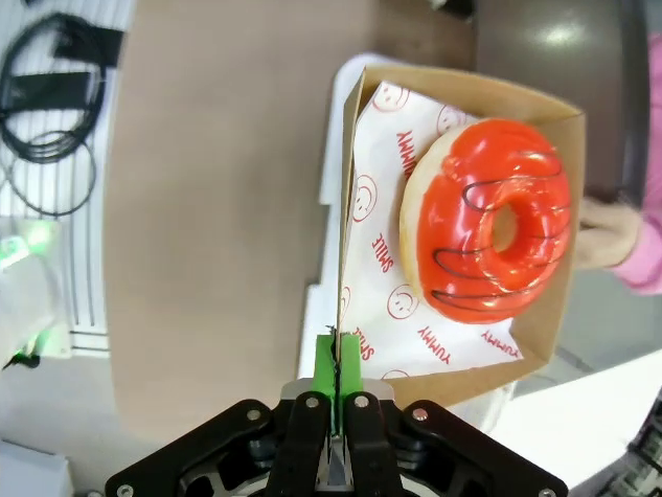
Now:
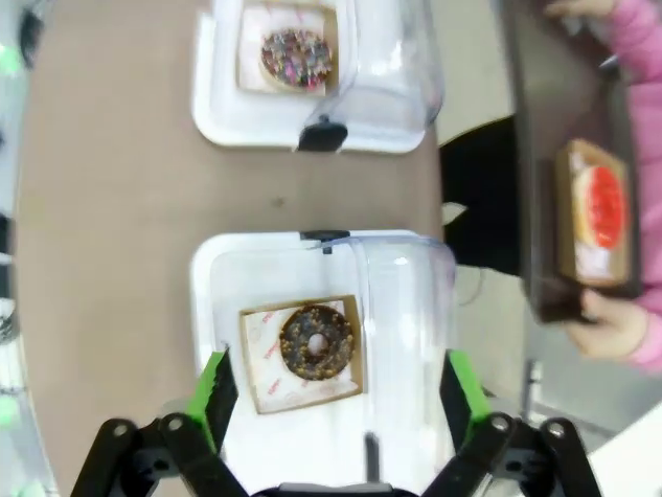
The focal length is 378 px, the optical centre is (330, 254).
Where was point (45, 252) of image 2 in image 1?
[161, 44]
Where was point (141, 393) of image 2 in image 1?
[244, 205]
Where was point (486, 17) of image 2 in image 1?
out of view
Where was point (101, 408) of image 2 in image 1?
[193, 220]
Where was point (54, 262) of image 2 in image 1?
[171, 55]
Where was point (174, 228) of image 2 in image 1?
[314, 42]
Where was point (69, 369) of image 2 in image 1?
[163, 173]
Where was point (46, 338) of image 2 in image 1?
[142, 136]
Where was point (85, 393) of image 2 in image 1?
[176, 202]
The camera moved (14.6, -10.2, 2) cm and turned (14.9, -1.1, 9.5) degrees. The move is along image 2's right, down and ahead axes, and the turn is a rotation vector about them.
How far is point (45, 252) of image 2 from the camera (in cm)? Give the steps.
Match in image 1: (161, 44)
Lens distortion: too large to triangulate
Depth ~ 37.9 cm
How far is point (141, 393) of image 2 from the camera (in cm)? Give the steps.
Match in image 1: (244, 205)
Lens distortion: too large to triangulate
Depth ~ 41.1 cm
